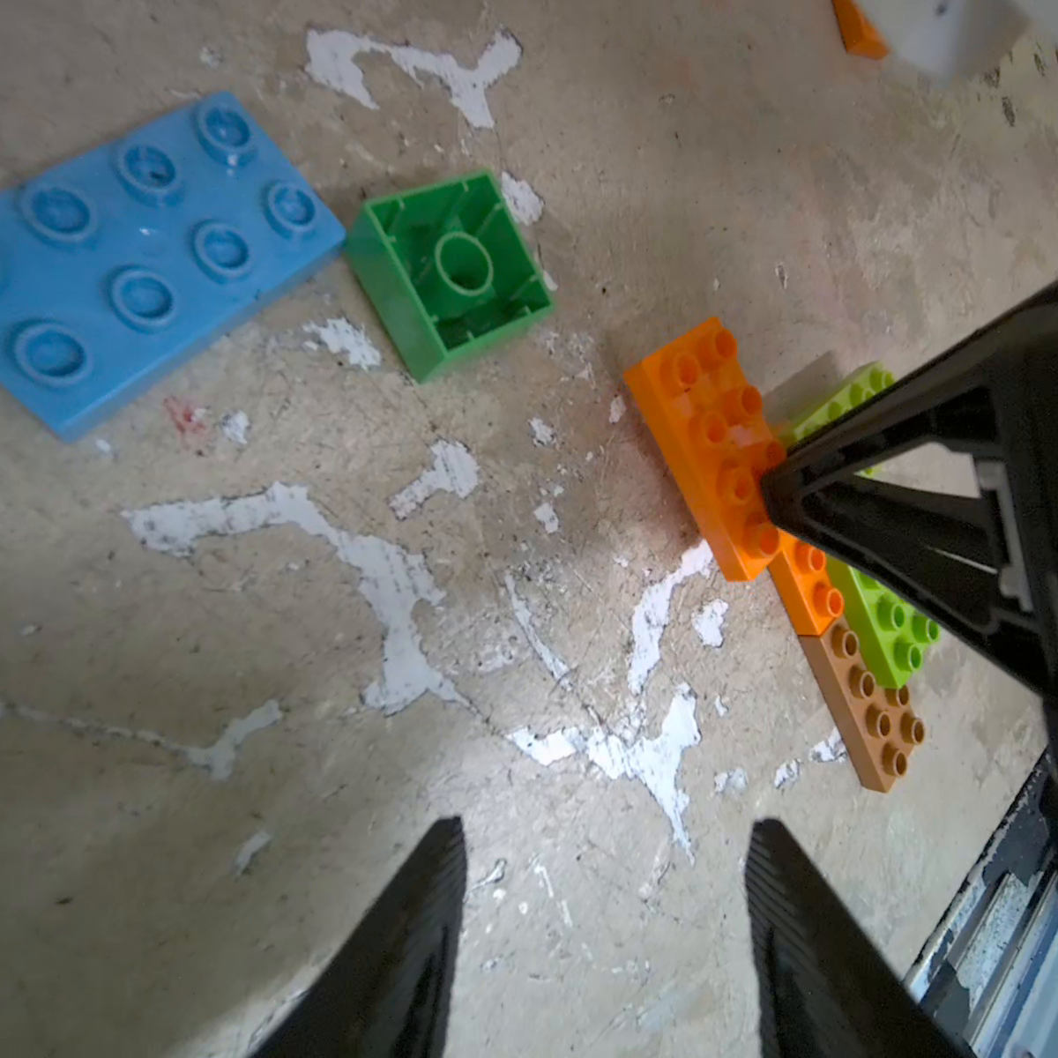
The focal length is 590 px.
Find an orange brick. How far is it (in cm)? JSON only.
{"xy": [700, 406], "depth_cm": 16.2}
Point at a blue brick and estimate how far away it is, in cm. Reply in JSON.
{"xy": [94, 273], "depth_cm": 10.1}
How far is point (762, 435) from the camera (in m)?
0.168
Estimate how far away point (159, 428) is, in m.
0.112
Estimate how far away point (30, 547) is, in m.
0.100
